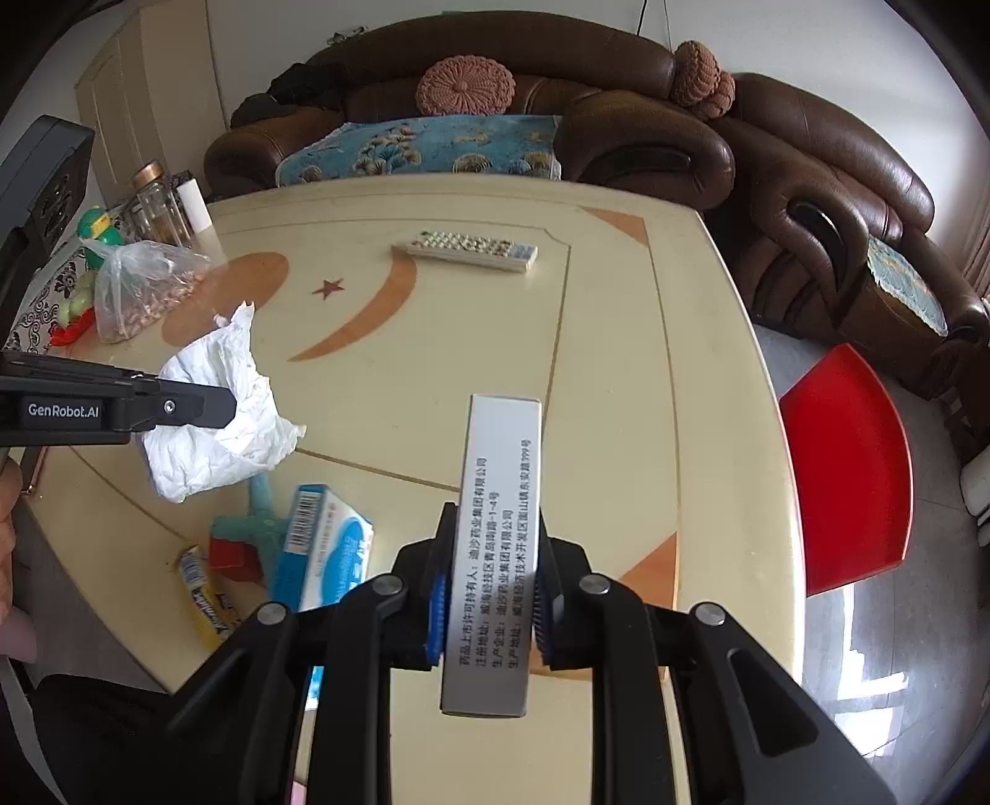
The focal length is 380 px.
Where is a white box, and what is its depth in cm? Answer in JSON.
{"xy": [495, 545], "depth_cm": 8.8}
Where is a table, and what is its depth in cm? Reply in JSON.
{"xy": [619, 403], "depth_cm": 27.9}
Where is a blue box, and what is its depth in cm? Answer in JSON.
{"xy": [325, 545], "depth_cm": 16.3}
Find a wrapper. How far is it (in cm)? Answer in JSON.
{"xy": [205, 595], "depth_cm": 16.5}
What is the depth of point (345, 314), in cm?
34.5
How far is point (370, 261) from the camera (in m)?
0.40
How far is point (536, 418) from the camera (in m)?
0.10
